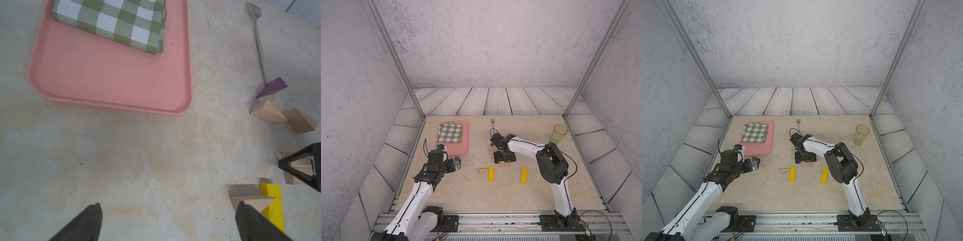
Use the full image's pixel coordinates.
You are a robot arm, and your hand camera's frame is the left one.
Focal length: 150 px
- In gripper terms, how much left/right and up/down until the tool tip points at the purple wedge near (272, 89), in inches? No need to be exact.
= 9 right, 0 up
